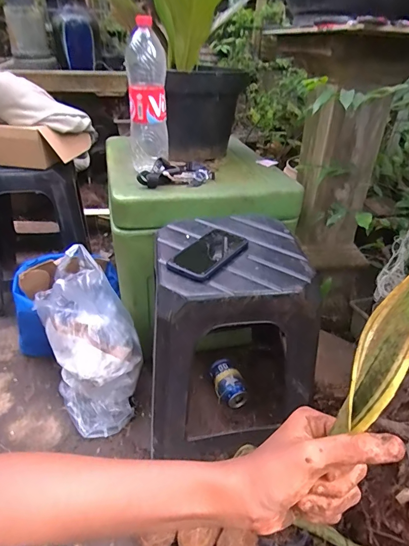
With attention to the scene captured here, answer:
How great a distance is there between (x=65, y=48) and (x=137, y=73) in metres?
1.098

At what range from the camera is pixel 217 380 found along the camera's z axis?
0.926 metres

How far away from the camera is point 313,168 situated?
3.336 ft

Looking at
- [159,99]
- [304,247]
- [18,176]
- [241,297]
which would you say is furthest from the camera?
[304,247]

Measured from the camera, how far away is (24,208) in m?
1.527

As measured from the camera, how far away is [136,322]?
2.885 ft

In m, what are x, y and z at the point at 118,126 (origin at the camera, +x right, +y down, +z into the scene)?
(-0.415, -0.703, 1.771)

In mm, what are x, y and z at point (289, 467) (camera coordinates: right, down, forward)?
(60, 138, 262)

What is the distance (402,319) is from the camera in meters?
0.259

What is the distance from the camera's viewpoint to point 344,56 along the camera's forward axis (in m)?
0.788

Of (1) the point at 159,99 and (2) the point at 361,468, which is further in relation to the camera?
(1) the point at 159,99

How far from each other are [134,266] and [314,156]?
1.944ft

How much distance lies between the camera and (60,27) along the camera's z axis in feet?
5.274

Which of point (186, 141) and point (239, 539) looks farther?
point (186, 141)

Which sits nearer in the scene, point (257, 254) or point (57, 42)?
point (257, 254)

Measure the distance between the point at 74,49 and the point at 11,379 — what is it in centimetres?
148.3

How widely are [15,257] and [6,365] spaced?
555mm

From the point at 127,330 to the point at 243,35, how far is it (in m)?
1.526

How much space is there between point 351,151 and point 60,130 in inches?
30.86

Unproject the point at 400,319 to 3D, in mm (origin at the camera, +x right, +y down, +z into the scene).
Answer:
(138, 33, 259)

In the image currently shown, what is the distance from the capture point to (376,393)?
26.9 cm

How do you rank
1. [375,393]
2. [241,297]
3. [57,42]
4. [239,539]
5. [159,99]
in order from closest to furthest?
[375,393]
[241,297]
[239,539]
[159,99]
[57,42]

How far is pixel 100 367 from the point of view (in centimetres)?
81.8
